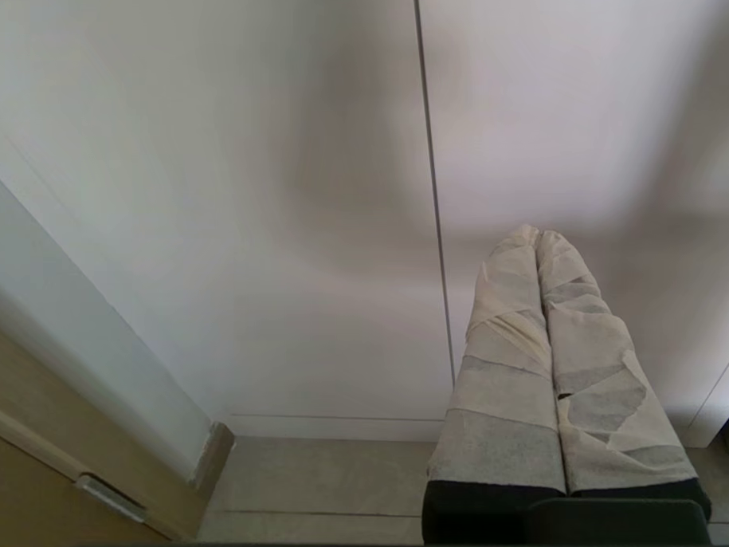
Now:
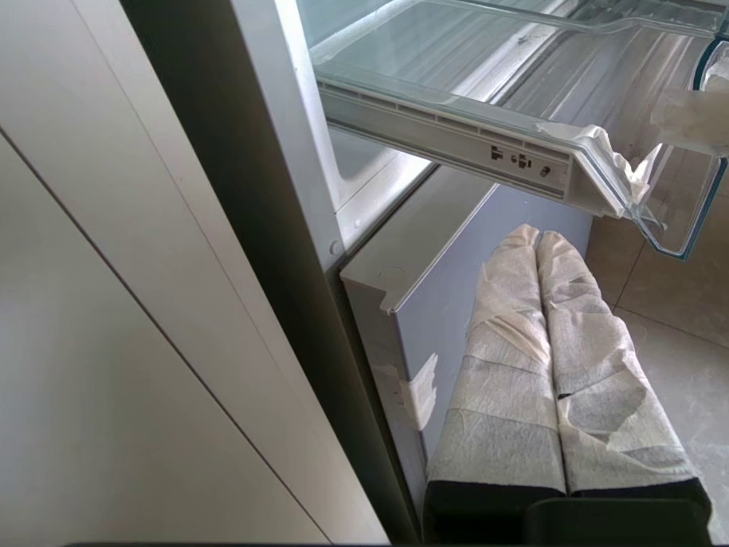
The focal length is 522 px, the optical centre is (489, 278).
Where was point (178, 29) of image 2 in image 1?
out of view
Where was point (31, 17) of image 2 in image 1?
out of view
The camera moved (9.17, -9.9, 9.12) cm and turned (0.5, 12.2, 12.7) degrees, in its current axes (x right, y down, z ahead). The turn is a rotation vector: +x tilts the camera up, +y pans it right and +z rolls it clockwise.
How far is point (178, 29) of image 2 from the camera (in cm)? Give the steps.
Match in image 1: out of view, so can't triangulate
Estimated depth ≈ 22.4 cm
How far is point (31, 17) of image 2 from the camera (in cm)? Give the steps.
Match in image 1: out of view, so can't triangulate
Estimated depth ≈ 17.6 cm
